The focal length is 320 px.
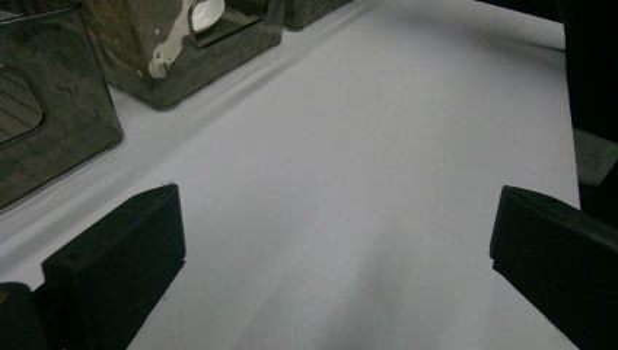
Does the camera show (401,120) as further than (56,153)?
Yes

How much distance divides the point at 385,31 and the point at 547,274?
1.135 feet

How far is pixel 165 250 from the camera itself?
78mm

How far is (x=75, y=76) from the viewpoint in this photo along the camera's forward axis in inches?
5.95

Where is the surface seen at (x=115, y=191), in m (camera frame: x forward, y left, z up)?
(0.169, 0.104, -0.009)

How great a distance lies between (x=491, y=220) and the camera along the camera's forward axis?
18.9 centimetres

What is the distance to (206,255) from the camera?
151 mm

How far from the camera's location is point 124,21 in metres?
0.17

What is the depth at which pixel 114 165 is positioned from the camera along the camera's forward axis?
18.1 centimetres

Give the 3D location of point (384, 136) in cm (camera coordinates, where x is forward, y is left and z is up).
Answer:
(23.0, -5.5, 2.8)

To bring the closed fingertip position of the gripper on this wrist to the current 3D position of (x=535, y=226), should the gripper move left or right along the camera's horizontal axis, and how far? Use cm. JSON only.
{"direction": "right", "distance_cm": 4.1}

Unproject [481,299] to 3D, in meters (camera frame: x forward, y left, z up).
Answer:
(0.154, -0.085, -0.061)

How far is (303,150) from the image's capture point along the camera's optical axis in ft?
0.69

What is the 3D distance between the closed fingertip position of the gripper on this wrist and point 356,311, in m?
0.06

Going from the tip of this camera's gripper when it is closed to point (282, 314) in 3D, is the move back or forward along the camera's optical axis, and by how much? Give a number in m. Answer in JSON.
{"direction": "forward", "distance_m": 0.024}

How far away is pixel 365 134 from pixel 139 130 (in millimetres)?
152

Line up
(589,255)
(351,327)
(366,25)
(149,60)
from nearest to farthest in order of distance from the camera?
(589,255)
(351,327)
(149,60)
(366,25)

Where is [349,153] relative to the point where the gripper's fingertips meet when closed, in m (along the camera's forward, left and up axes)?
(0.100, -0.017, 0.022)

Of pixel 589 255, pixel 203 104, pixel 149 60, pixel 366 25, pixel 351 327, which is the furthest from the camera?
pixel 366 25

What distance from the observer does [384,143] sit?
225 millimetres

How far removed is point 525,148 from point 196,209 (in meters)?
0.24

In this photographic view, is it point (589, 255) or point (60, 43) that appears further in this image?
point (60, 43)

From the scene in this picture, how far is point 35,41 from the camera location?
0.13 meters

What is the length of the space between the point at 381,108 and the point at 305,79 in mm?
69

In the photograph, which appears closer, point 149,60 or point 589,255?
point 589,255

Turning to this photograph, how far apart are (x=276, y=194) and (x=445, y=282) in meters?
0.10

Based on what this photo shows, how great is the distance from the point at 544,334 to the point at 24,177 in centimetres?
25.8
